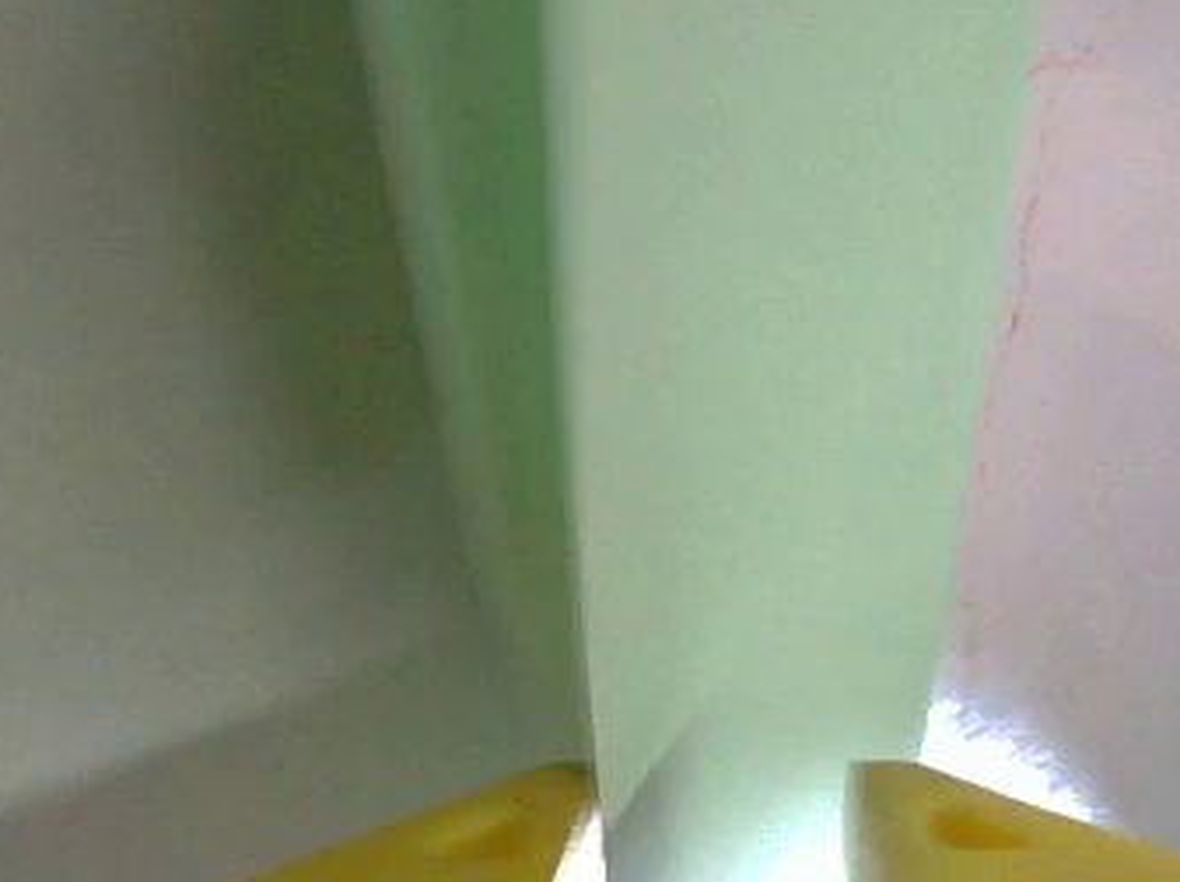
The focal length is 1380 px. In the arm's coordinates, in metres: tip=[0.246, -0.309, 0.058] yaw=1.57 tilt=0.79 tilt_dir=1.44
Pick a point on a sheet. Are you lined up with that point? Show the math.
Sheet: at (775, 187)
Where the gripper would land if lowered vertically: (392, 560)
Error right in the picture: about 0.043 m
Error up in the picture: about 0.022 m
Picture right, in the arm's axes = (cos(yaw), sin(yaw)) = (cos(1.57), sin(1.57)) = (0.001, 1.000)
Picture up, in the arm's axes = (-sin(yaw), cos(yaw)) = (-1.000, 0.001)
Move = error right * picture right + error up * picture up = 0.043 * (0.001, 1.000) + 0.022 * (-1.000, 0.001) = (-0.022, 0.043) m
New position = tip + move = (0.246, -0.309) + (-0.022, 0.043) = (0.224, -0.266) m
Distance to move = sqrt((-0.022)^2 + 0.043^2) = 0.048 m
Lined up (within 0.02 m)? 0.048 >= 0.02, so no
